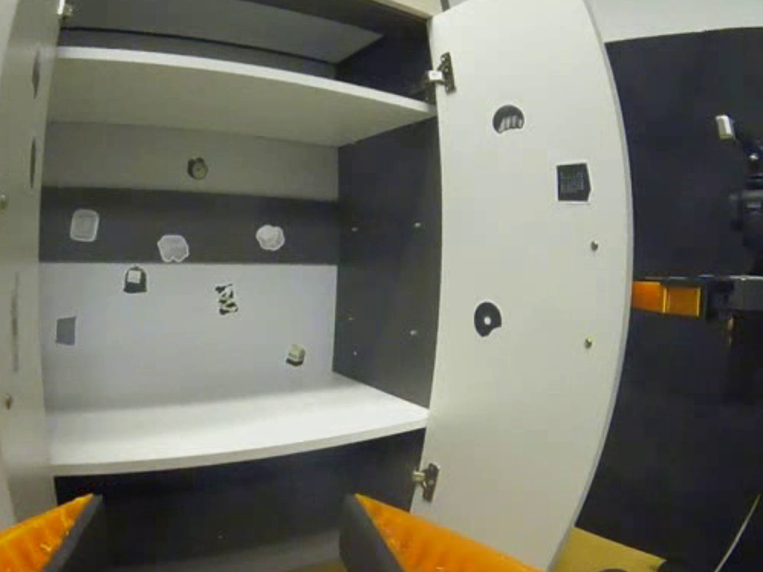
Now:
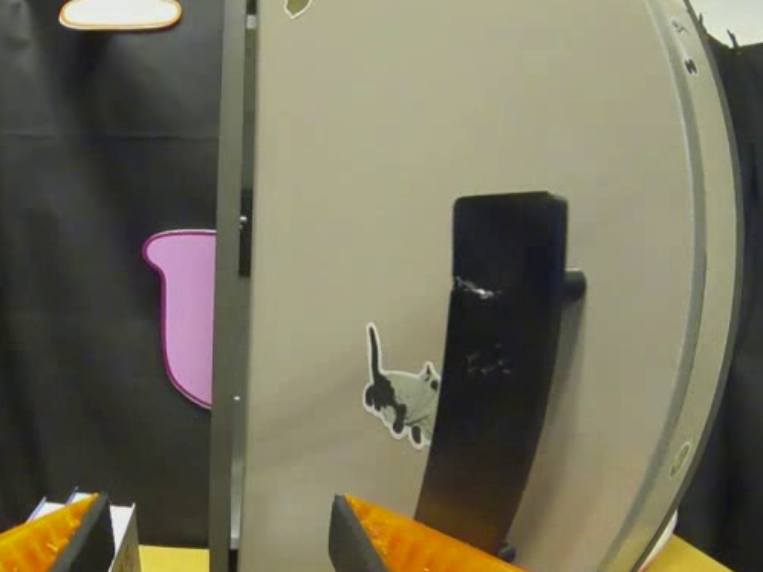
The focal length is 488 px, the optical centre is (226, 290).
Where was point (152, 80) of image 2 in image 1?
out of view
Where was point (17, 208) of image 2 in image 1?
out of view
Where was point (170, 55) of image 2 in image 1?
out of view
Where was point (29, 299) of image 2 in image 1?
out of view
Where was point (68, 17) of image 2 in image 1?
out of view
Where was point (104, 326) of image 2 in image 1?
out of view
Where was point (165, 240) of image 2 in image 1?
out of view
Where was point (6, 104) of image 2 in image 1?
out of view
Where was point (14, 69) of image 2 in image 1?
out of view
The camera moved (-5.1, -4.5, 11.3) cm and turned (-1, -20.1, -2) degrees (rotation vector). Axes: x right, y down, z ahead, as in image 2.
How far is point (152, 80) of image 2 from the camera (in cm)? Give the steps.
Same point in image 1: out of view, so can't triangulate
Depth ≈ 61.8 cm
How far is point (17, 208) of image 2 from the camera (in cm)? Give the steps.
Same point in image 1: out of view, so can't triangulate
Depth ≈ 63.4 cm
